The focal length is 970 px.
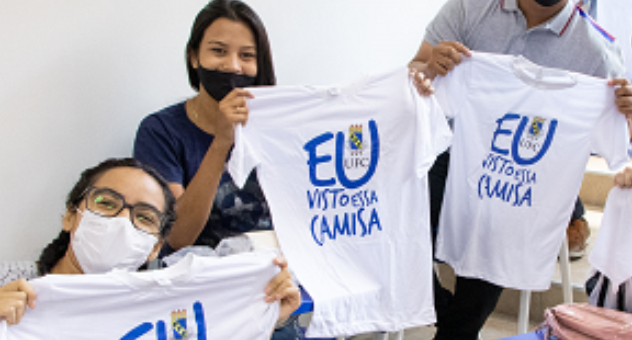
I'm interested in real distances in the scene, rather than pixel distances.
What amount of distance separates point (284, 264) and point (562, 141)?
1206 mm

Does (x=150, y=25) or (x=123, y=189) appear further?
(x=150, y=25)

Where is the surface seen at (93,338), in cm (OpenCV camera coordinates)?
(-41, 31, 186)

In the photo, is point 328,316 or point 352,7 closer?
point 328,316

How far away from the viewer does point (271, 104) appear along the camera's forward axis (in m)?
2.61

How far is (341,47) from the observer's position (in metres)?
3.86

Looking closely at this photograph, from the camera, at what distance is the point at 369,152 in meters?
2.68

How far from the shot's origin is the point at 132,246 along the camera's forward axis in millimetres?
2043

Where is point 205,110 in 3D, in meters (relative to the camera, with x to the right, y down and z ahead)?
(-0.31, -0.17, 2.88)

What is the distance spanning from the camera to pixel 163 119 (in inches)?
112

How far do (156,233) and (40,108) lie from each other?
0.88 m

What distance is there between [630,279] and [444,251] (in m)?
1.00

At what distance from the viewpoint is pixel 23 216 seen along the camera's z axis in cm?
281

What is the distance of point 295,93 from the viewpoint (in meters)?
2.61

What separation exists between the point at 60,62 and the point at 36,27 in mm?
121

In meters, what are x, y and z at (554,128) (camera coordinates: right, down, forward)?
(0.72, -0.13, 2.91)

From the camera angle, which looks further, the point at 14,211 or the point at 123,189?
the point at 14,211

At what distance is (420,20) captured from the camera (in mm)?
4300

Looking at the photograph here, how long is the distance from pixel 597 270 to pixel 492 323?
1.71m

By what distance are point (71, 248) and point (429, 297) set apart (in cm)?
108

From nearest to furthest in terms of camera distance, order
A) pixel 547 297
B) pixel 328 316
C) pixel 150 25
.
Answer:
pixel 328 316
pixel 150 25
pixel 547 297

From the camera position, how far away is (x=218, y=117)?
8.50ft

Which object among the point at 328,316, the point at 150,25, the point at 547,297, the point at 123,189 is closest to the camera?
the point at 123,189
